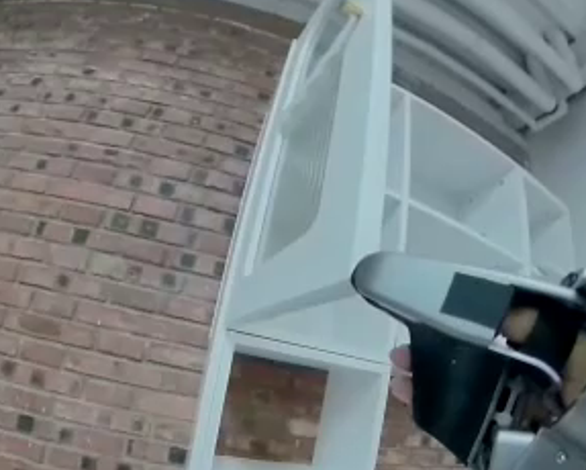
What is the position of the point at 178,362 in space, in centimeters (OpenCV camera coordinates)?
(-26.9, 28.5, 64.0)

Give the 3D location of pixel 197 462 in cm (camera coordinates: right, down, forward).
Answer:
(-13.3, 30.2, 32.7)

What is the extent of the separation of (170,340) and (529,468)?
2.317 feet

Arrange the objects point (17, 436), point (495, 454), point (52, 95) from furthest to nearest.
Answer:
point (52, 95), point (17, 436), point (495, 454)

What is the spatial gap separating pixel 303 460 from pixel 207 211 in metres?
0.69

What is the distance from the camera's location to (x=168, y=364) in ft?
2.07

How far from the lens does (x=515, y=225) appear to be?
774mm

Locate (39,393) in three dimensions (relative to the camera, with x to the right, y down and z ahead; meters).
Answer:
(-0.589, 0.321, 0.511)

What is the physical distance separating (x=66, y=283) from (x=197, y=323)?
337 millimetres

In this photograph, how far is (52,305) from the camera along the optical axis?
23.63 inches

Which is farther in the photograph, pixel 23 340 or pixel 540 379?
pixel 23 340

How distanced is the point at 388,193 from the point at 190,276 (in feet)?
1.59

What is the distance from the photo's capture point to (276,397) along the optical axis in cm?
66.9

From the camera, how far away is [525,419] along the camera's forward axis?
0.401 ft

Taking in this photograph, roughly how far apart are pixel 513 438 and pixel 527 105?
5.579ft

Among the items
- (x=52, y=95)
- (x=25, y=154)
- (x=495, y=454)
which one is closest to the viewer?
(x=495, y=454)

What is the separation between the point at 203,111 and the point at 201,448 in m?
0.90

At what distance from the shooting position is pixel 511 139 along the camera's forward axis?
4.870 feet

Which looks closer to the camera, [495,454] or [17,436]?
[495,454]

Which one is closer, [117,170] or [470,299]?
[470,299]

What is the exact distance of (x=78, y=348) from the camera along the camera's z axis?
58.2 cm

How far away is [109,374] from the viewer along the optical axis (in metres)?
0.58

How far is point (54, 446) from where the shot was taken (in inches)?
18.54
